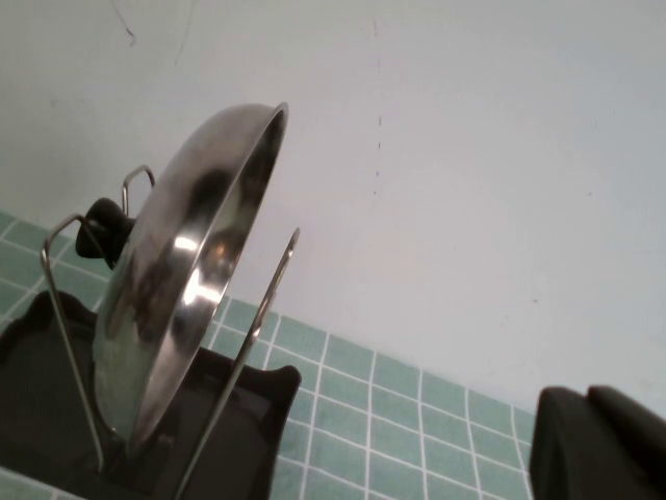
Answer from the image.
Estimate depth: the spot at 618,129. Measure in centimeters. 49.3 centimeters or so.
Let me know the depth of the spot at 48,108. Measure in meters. 0.505 meters, roughly.
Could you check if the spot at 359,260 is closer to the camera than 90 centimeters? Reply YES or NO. YES
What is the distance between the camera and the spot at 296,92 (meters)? Around 0.492 meters.
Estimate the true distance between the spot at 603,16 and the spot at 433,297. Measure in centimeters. Straight line: 26.3 centimeters.
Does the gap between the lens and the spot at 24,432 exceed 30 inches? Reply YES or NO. NO
